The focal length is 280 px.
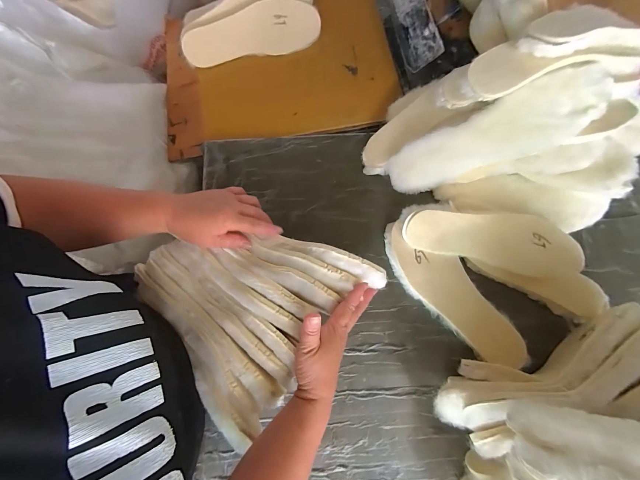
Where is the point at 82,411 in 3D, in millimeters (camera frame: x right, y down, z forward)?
(-155, 111, 181)

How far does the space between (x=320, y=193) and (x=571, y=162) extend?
375mm

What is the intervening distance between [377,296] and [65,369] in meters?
0.389

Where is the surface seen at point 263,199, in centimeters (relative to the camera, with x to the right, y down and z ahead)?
(-10.3, -7.3, 50.7)

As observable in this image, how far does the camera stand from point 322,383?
320mm

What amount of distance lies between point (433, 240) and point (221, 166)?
1.289 feet

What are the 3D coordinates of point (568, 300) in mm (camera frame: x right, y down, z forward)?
(393, 96, 441)

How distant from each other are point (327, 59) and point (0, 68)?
515 mm

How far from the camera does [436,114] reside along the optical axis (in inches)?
17.28

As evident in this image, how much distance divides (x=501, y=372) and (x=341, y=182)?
377 mm

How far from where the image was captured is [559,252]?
1.445 ft

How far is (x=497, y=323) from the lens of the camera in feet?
1.430

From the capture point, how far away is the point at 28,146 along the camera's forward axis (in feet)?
1.271

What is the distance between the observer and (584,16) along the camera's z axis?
39.2 cm

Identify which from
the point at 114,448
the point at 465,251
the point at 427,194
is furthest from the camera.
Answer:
the point at 427,194

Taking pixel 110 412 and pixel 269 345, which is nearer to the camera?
pixel 110 412

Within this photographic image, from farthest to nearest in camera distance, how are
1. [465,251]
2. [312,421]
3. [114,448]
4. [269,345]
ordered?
[465,251] → [269,345] → [312,421] → [114,448]

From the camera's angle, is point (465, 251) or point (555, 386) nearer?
point (555, 386)

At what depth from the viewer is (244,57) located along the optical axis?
598 mm

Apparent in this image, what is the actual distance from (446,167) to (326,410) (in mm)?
367

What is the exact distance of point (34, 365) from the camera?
0.169 metres

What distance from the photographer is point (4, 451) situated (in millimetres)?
147

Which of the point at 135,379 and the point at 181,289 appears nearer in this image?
the point at 135,379
